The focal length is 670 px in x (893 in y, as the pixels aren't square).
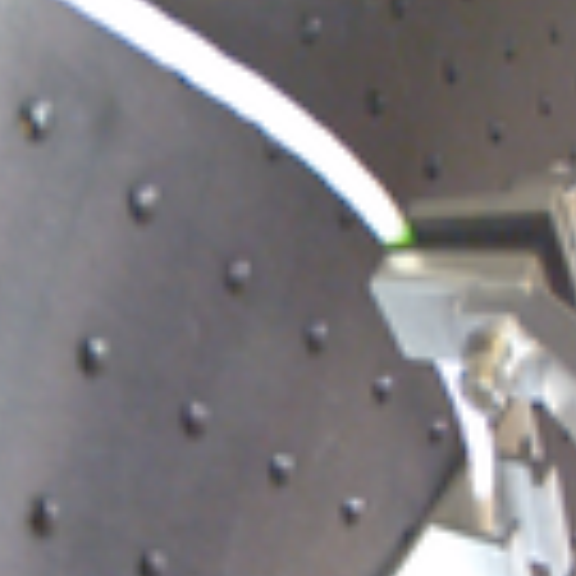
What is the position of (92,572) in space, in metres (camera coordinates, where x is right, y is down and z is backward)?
(-0.037, 0.041, -0.121)

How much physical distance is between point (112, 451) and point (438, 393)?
0.096m

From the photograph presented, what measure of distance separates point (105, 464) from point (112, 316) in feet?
0.070

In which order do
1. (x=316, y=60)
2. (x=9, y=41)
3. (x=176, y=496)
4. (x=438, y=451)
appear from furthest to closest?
(x=438, y=451), (x=316, y=60), (x=176, y=496), (x=9, y=41)

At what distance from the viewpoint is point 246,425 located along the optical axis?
14.4cm

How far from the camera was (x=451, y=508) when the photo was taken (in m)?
0.182

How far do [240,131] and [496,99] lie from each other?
100 millimetres

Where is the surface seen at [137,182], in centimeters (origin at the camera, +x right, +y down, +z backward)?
(-2.9, -1.6, -12.9)

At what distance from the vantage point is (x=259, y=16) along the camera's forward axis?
0.485 ft

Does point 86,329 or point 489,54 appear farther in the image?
point 489,54

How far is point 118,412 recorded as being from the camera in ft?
0.412

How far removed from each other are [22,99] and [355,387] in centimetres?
9.3

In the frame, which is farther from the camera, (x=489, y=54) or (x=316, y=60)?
(x=489, y=54)

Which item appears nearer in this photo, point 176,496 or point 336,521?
point 176,496

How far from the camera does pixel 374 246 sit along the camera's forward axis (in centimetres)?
16.9

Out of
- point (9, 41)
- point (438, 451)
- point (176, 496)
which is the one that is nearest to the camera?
point (9, 41)

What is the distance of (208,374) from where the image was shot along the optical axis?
0.138 metres

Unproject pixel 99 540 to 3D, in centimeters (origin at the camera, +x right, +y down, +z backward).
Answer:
(-3.6, 3.7, -12.2)

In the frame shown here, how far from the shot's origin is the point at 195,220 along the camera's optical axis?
0.137 meters

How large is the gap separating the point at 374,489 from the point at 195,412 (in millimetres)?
55

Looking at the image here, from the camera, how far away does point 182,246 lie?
13.5cm

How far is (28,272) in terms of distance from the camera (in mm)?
115

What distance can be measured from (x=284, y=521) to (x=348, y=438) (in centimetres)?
2.4
